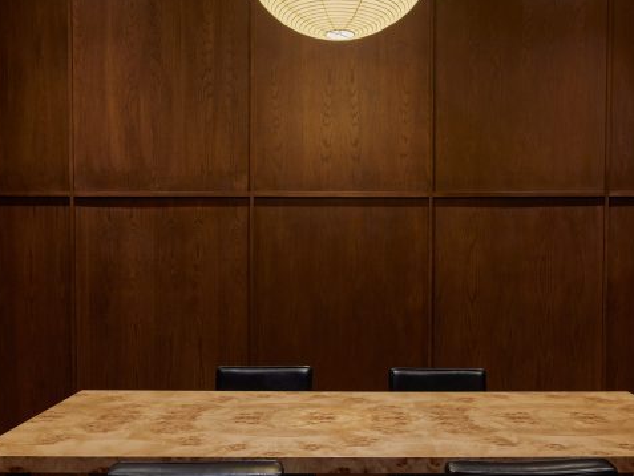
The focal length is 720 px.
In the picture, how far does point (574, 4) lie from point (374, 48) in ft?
3.95

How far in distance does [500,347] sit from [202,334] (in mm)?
1771

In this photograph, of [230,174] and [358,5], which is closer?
[358,5]

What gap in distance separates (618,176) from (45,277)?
344 cm

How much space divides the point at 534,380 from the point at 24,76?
11.4ft

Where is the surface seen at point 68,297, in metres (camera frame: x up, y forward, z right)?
(-0.35, 4.33, -1.46)

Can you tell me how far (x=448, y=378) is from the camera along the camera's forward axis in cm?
311

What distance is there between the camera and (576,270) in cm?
422

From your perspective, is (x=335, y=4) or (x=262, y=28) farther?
(x=262, y=28)

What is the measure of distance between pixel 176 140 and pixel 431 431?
2.67 m

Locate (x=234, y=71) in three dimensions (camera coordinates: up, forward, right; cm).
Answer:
(97, 431, -48)

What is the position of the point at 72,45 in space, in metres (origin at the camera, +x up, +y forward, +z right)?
(1.11, 4.34, -1.41)

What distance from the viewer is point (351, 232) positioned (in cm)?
428

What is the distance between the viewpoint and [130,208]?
171 inches

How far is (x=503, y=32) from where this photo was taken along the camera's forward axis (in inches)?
168

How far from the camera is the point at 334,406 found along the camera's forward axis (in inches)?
103

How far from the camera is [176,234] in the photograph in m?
4.32

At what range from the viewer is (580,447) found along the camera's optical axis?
6.75ft

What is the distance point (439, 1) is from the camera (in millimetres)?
4263

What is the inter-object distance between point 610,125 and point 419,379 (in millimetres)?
2124

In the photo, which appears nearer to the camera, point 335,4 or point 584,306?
point 335,4
